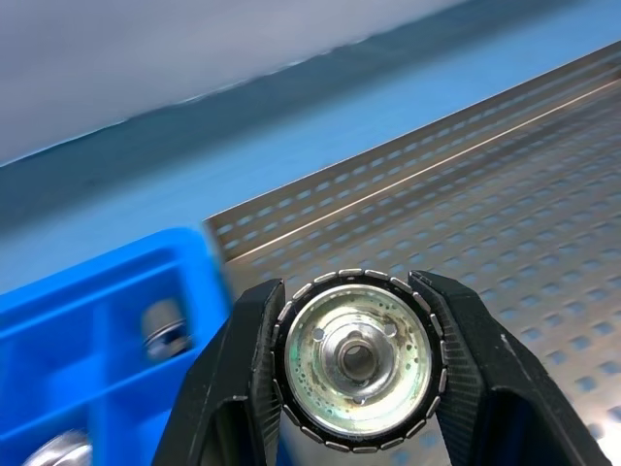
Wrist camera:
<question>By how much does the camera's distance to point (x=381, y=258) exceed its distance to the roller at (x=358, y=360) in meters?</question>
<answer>approximately 0.160 metres</answer>
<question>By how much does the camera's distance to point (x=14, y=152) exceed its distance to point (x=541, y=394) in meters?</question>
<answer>approximately 0.352 metres</answer>
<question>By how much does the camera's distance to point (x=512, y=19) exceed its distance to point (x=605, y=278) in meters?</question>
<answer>approximately 0.271 metres</answer>
